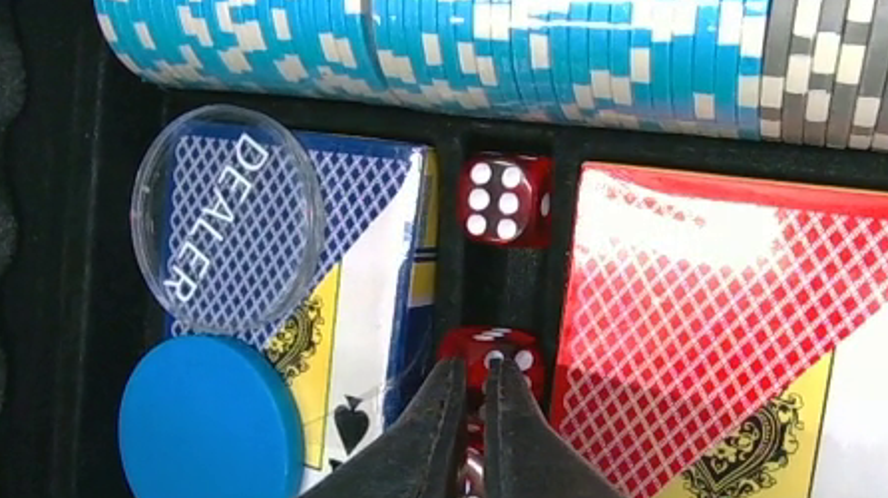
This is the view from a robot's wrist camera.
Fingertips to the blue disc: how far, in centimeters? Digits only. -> 7
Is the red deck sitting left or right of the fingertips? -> right
